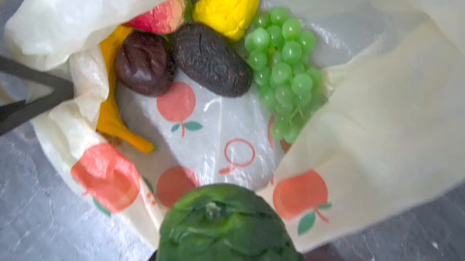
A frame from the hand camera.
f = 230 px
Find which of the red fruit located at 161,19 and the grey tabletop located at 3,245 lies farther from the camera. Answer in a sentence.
Comparing how far the red fruit located at 161,19 and the grey tabletop located at 3,245 are from the camera, the farther is the grey tabletop.
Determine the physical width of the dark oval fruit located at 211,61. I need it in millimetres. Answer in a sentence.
The physical width of the dark oval fruit located at 211,61 comes out to 48 mm.
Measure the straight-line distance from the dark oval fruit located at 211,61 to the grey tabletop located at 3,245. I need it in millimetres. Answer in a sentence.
A string stretched from the dark oval fruit located at 211,61 to the grey tabletop located at 3,245 would measure 279 mm.
